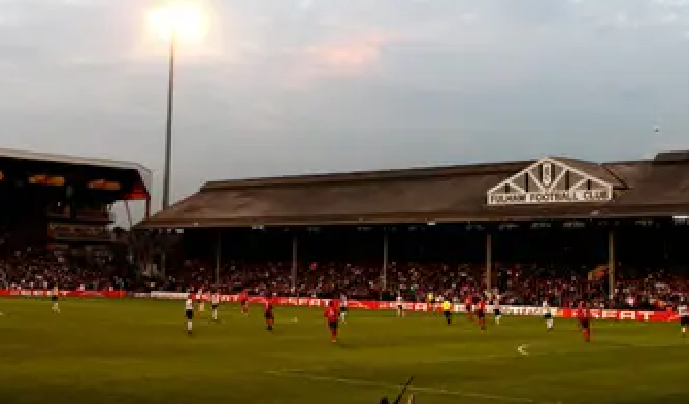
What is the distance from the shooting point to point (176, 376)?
1071 inches

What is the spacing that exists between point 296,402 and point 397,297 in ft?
156

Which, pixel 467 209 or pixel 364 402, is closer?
pixel 364 402

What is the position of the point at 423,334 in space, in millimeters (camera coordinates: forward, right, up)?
(44033, 3216, -5359)

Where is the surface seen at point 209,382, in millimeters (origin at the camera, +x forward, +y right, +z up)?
(25972, -3200, -4265)

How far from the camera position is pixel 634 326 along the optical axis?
175ft

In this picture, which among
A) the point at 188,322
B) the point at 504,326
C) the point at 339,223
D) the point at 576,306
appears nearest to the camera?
the point at 188,322

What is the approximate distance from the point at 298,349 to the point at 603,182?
1477 inches

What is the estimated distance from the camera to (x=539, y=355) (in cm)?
3498

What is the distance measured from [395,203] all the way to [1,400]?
58374 millimetres

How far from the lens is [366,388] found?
25369 mm

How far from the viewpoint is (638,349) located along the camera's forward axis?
125ft

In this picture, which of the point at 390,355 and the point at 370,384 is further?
the point at 390,355

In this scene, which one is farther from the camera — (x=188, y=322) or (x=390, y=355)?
(x=188, y=322)

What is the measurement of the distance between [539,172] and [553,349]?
1361 inches

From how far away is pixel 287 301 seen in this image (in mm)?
76022

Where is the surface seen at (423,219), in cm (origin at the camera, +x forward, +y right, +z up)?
(7288, 536, -117)

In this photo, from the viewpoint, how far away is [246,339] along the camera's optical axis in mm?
40268

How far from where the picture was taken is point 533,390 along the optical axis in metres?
25.4

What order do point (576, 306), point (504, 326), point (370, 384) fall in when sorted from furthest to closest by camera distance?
point (576, 306)
point (504, 326)
point (370, 384)

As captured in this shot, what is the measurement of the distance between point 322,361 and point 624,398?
10.2 m

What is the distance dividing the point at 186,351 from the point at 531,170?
135ft

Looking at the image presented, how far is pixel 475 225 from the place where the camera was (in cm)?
7851
